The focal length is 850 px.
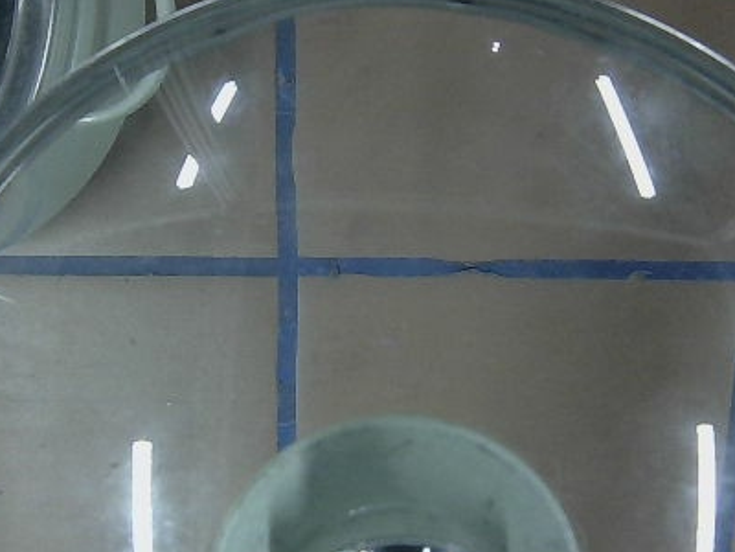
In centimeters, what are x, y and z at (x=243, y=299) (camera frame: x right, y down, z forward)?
(-6.4, 1.2, 43.6)

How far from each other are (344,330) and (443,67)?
0.139 metres

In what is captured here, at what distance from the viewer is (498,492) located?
16.3 centimetres

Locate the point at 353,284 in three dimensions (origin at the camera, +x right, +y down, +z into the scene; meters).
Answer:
(-0.007, 0.004, 0.436)

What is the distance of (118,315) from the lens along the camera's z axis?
43.3 centimetres

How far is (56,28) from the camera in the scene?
0.937 feet

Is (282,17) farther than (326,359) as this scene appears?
No

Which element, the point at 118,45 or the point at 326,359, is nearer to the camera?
the point at 118,45

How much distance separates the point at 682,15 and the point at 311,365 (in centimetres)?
24.8

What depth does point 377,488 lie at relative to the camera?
157 mm

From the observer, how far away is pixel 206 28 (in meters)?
0.186

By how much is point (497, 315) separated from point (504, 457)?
27.6 centimetres

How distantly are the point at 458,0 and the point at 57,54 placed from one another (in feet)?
0.530

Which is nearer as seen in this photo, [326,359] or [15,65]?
[15,65]

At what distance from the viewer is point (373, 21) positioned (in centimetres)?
41.7

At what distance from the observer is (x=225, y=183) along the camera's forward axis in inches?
16.61

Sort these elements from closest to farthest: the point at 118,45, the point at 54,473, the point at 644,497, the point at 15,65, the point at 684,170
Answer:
1. the point at 118,45
2. the point at 15,65
3. the point at 54,473
4. the point at 684,170
5. the point at 644,497

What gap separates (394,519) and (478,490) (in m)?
0.020

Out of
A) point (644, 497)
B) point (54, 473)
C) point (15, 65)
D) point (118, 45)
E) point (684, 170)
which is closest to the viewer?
point (118, 45)

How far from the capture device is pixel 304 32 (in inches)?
16.35

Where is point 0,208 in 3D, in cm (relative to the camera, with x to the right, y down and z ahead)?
(-8.5, -1.6, 19.5)

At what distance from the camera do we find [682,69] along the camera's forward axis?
18.8 cm
